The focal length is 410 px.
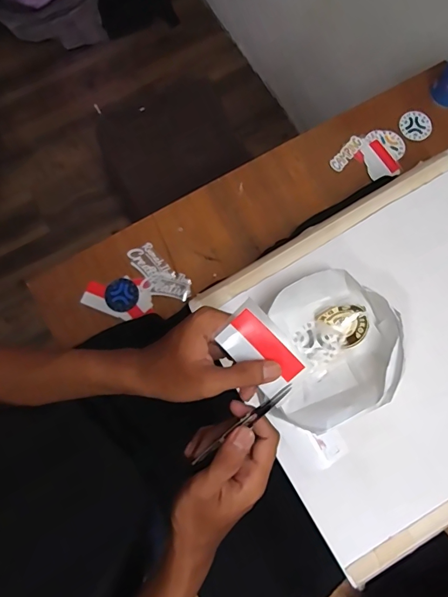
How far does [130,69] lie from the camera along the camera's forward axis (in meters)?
1.676

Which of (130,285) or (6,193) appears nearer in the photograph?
(130,285)

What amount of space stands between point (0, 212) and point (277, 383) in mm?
1589

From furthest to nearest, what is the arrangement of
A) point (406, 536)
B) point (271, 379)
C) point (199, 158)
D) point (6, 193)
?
point (6, 193), point (199, 158), point (406, 536), point (271, 379)

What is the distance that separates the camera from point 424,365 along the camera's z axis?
1.751 feet

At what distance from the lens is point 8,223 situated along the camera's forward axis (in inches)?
62.68

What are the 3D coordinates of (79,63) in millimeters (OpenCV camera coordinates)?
(-589, -953, 1673)

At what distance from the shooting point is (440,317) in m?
0.544

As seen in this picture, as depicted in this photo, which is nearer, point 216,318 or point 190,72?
point 216,318

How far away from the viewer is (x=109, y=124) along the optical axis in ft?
3.475

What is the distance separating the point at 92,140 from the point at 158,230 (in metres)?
1.073

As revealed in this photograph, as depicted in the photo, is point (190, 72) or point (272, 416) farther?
point (190, 72)

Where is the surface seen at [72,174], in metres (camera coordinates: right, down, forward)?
(-0.586, -0.480, 1.592)

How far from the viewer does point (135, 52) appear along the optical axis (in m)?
1.696

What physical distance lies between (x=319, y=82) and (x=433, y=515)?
1625 mm

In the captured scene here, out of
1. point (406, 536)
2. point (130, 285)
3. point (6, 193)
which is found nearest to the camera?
point (406, 536)

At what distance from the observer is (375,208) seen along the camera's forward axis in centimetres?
56.9

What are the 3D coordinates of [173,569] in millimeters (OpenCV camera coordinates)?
(-42, 227, 350)

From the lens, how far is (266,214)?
74.2 centimetres

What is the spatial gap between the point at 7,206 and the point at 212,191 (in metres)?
1.190

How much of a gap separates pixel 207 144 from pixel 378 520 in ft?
2.997

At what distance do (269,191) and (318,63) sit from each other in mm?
1172

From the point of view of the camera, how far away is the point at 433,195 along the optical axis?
1.865 ft
